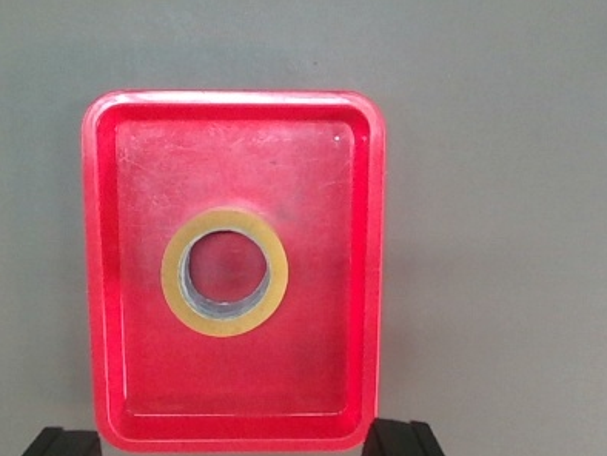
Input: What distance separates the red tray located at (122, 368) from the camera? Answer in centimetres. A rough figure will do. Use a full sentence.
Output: From the viewpoint of this photo, the red tray located at (122, 368) is 56 cm away.
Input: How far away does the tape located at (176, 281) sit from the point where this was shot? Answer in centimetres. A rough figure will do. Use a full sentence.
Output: The distance between the lens and the tape located at (176, 281) is 51 cm.
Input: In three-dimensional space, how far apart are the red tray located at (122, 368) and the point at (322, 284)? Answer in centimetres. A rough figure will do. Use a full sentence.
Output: The actual distance between the red tray located at (122, 368) and the point at (322, 284) is close to 21 cm.
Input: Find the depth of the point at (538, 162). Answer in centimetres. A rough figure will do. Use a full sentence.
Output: From where the picture was taken, the point at (538, 162) is about 57 cm away.
